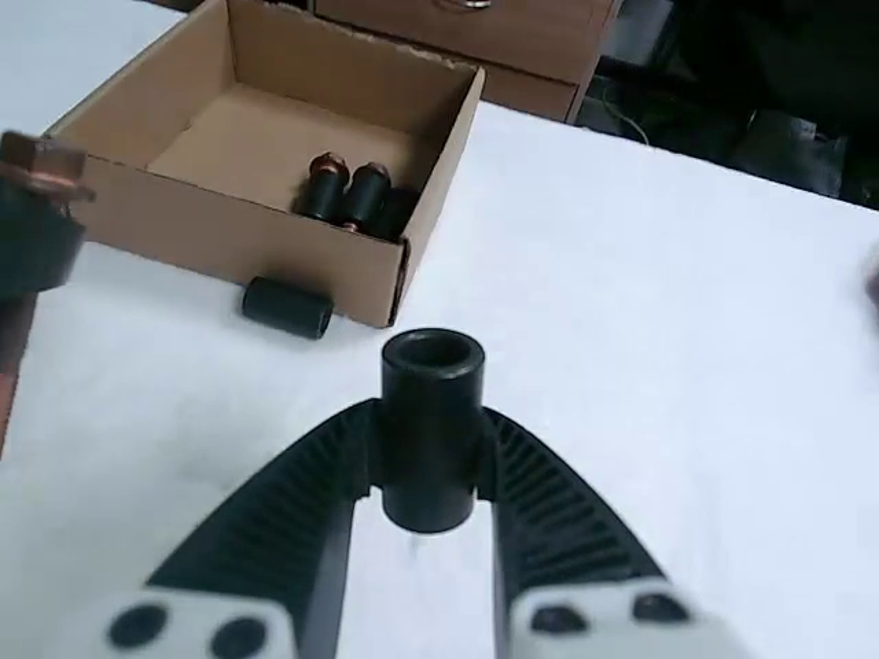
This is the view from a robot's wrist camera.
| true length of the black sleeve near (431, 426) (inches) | 1.7 |
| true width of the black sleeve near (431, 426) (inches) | 0.9 |
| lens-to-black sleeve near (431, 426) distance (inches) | 4.7 |
